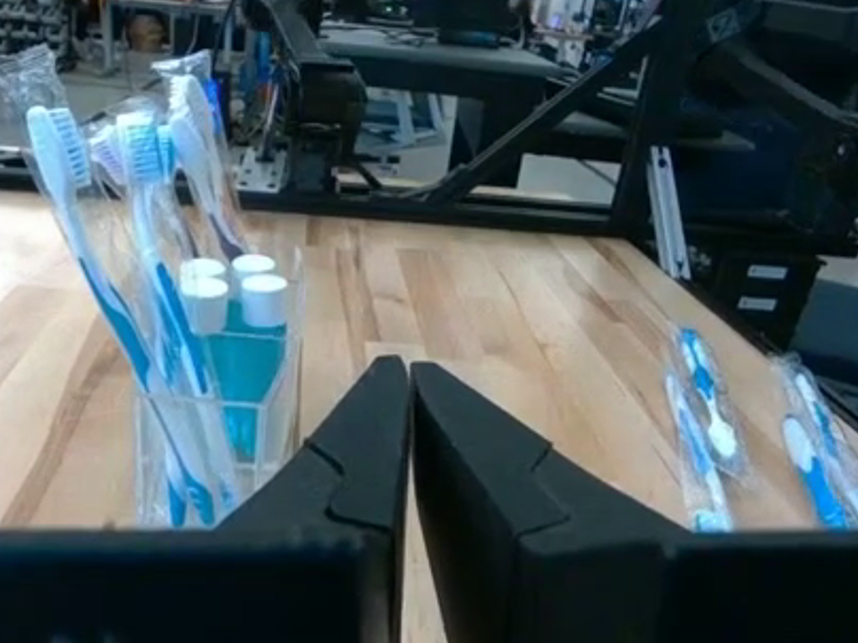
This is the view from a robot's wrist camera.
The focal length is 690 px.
How far to go forward till I'm level with the toothbrush @ (58,147)?
about 13.7cm

sideways offset the toothbrush @ (58,147) vs gripper
10.9cm left

wrist view, how much up or down to line the jaws with the toothbrush @ (58,147)?
1.5cm up

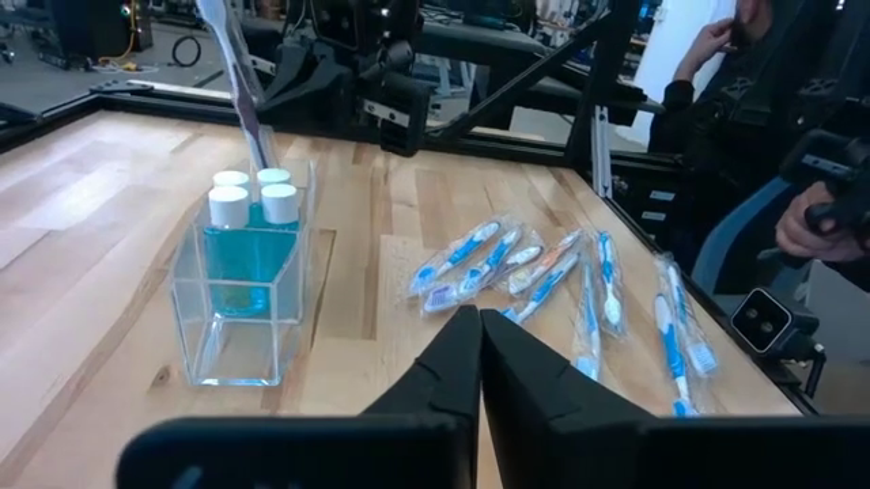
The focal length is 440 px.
How far to go forward till I'm level with the toothbrush @ (545,290)?
about 26.2cm

sideways offset the white cap @ (227,197) vs gripper
12.8cm left

